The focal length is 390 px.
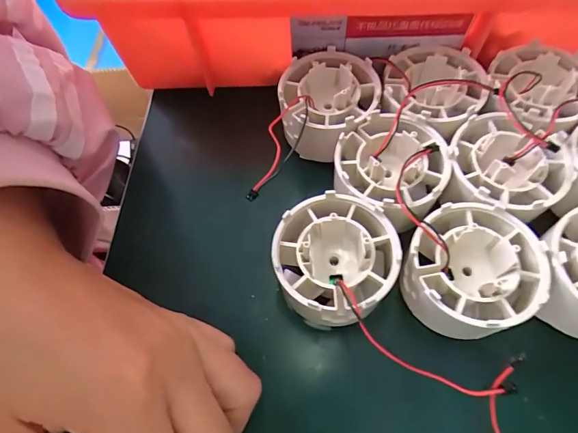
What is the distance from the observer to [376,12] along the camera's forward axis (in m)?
0.173

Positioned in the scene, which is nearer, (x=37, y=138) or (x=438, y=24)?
(x=37, y=138)

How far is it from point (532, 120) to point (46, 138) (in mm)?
221

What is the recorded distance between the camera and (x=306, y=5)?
0.570 feet

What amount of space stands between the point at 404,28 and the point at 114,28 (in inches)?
5.94

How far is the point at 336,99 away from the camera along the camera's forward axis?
188 millimetres

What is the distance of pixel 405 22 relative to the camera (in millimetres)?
191

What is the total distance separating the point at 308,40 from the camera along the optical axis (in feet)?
0.673

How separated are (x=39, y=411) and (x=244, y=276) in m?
0.120

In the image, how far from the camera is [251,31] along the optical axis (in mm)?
191

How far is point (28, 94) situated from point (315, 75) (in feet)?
0.433

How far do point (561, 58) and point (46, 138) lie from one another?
24.6 centimetres

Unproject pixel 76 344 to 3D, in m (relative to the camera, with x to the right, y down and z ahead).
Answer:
(-0.062, 0.038, 0.113)

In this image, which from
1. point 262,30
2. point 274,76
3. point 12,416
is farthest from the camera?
point 274,76

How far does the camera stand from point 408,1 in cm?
16.3

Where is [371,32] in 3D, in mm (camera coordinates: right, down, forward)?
(42, -94, 198)

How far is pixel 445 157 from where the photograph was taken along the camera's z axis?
0.173 metres

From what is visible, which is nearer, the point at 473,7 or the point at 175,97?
the point at 473,7

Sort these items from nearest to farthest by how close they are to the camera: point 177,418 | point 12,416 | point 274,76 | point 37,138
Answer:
point 12,416
point 177,418
point 37,138
point 274,76

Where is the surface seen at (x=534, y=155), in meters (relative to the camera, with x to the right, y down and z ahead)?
(0.113, -0.028, 0.177)

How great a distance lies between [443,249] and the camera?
155 mm

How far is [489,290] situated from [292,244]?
3.06 inches

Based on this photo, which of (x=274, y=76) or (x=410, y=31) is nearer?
(x=410, y=31)
